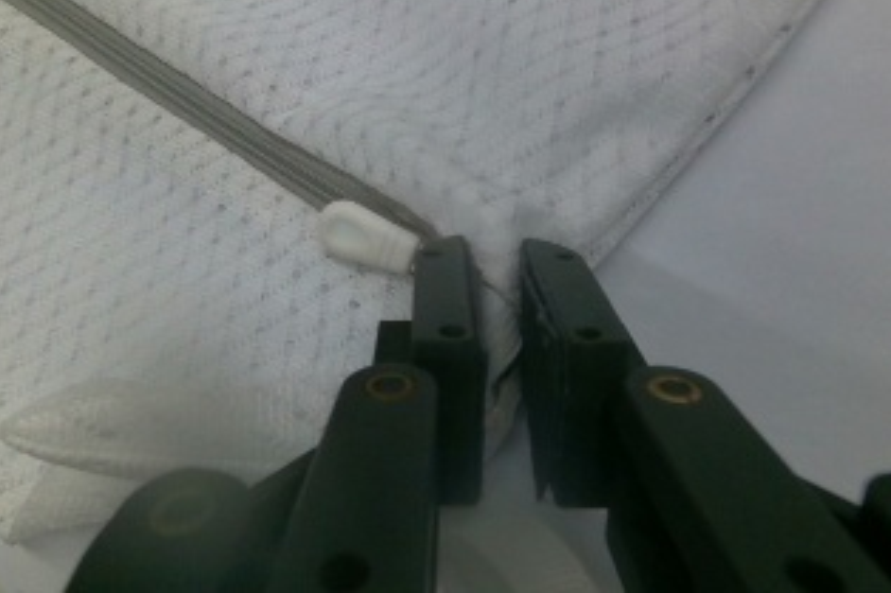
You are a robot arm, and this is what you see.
The white zipper slider @ (364, 236) sits 10 cm from the camera.
